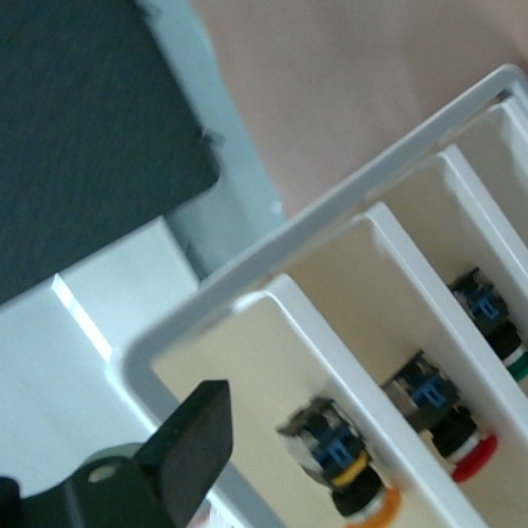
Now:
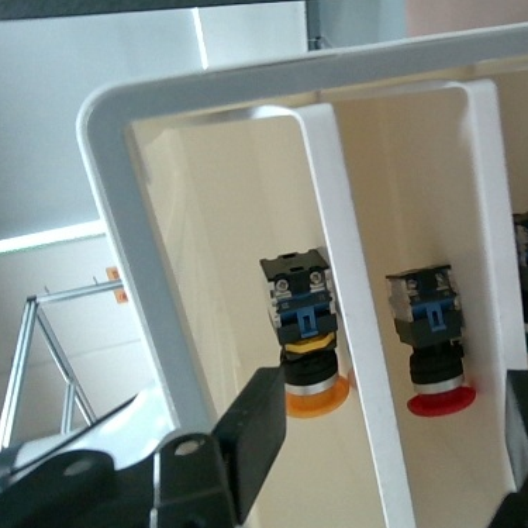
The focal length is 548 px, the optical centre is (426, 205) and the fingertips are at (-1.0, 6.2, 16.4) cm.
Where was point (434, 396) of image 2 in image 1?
[466, 459]
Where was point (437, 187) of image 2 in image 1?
[382, 297]
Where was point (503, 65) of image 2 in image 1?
[382, 188]
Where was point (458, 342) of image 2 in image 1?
[460, 406]
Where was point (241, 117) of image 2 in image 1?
[228, 317]
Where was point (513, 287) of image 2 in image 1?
[478, 338]
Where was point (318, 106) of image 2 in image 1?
[278, 278]
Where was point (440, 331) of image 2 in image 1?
[442, 404]
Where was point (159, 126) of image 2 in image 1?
[171, 354]
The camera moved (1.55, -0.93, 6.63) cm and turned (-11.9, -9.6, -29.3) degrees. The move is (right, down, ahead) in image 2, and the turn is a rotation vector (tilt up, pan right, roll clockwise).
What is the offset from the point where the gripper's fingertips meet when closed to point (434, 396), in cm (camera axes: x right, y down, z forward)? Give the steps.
Same point in image 1: (466, 459)
Lens distortion: small
Corrected for the turn = (466, 459) rotated by (11.9, 9.6, 29.3) degrees = (455, 347)
Shift in y = 347 - 396 = -49 px
Pixels from centre = 347 - 205 = 142 px
Depth = (focal length × move down - pixels from centre × move ahead) / shift = (548 × (-0.93) - 142 × 6.63) / (-49) = (-509.64 - 941.46) / (-49) = -1451.1 / (-49) = 29.6 cm
Right of the camera = (x - centre x) × depth / focal length = (434 - 426) × 29.6 / 548 = 0.4 cm
Down from the camera = (y - centre y) × depth / focal length = (396 - 205) × 29.6 / 548 = 10.3 cm
Offset = (right, down, depth) - fingertips = (0.4, 10.3, 29.6) - (-1.0, 6.2, 16.4) = (1.4, 4.1, 13.2) cm
Between the fingers? no
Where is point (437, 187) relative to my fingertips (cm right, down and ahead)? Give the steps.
Same point in image 1: (382, 297)
Lens distortion: small
Corrected for the turn = (382, 297) rotated by (11.9, 9.6, 29.3) degrees = (460, 177)
Shift in x = 460 - 437 = 23 px
Pixels from centre = 460 - 426 = 34 px
Depth = (focal length × move right - pixels from centre × move ahead) / shift = (548 × 1.55 - 34 × 6.63) / 23 = (849.4 - 225.42) / 23 = 623.98 / 23 = 27.1 cm
Right of the camera = (x - centre x) × depth / focal length = (437 - 426) × 27.1 / 548 = 0.5 cm
Down from the camera = (y - centre y) × depth / focal length = (187 - 205) × 27.1 / 548 = -0.9 cm
Offset = (right, down, depth) - fingertips = (0.5, -0.9, 27.1) - (-1.0, 6.2, 16.4) = (1.5, -7.1, 10.7) cm
Between the fingers? no
